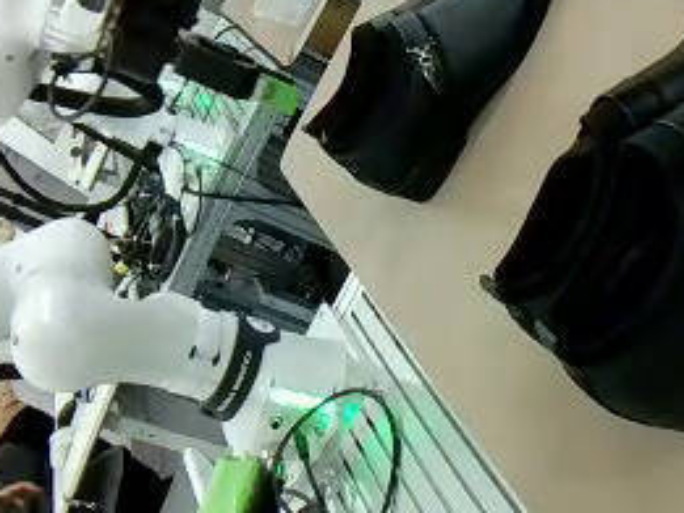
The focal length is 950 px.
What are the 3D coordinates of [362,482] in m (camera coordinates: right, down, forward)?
(0.018, 0.245, 1.015)

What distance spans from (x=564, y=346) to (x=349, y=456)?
0.669 meters

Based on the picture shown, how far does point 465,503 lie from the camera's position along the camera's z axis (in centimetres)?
83.3

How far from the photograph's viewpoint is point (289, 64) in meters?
1.951

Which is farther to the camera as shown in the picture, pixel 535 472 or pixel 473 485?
pixel 473 485

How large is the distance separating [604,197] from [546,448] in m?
0.181

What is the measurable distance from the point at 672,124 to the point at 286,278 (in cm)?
226.8

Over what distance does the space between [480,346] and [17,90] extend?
43.3cm

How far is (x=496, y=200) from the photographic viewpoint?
70.9 centimetres

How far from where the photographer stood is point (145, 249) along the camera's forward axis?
2258 mm

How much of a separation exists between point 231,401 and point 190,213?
3.630 feet

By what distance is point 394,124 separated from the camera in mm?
767

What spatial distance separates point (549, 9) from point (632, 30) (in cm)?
13.4

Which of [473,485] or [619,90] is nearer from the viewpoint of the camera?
[619,90]

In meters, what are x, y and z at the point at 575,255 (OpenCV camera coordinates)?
(0.112, 0.000, 0.448)

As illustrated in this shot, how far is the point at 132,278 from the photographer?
2.263 metres

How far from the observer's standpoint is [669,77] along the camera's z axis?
0.466 metres

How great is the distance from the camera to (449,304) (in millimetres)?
710

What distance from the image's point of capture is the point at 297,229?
2.109 meters

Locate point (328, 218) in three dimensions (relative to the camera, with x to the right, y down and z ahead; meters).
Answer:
(-0.015, -0.040, 1.008)
